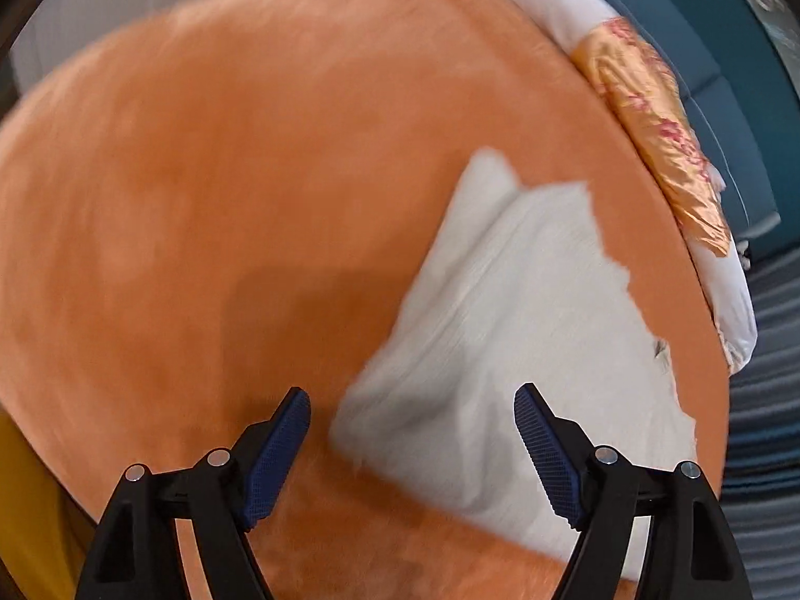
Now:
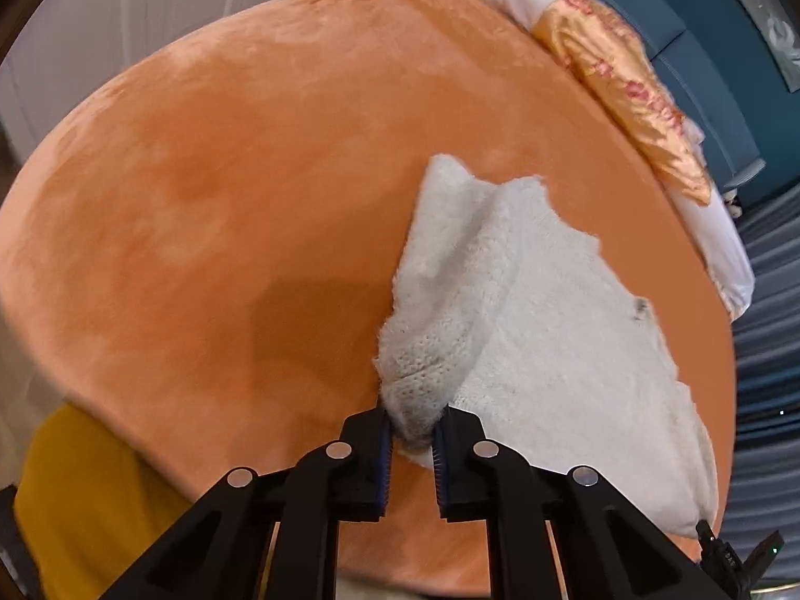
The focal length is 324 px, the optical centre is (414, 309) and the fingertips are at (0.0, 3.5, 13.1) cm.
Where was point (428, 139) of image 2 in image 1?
[454, 147]
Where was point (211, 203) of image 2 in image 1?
[177, 190]
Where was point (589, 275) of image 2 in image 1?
[615, 306]
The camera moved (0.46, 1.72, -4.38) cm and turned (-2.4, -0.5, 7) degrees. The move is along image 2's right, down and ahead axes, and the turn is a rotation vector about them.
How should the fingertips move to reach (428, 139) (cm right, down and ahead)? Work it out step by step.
Same point in image 1: (454, 147)
Lens distortion: too large to triangulate
Depth ≈ 26.2 cm
Right of the camera ≈ 1.2 cm
Down from the camera ≈ -15.3 cm
From the fingertips = (right, down, depth) - fingertips = (1.2, -15.3, 26.2) - (0.0, 3.5, 13.1) = (1.2, -18.8, 13.1) cm
Between the fingers? no
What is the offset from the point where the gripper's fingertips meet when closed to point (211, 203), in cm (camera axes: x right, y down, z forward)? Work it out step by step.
Same point in image 1: (177, 190)
Lens distortion: too large to triangulate
Depth ≈ 15.9 cm
Right of the camera ≈ -12.2 cm
Down from the camera ≈ -6.4 cm
From the fingertips = (right, down, depth) - fingertips = (-12.2, -6.4, 15.9) - (0.0, 3.5, 13.1) = (-12.2, -9.9, 2.8) cm
Between the fingers? no
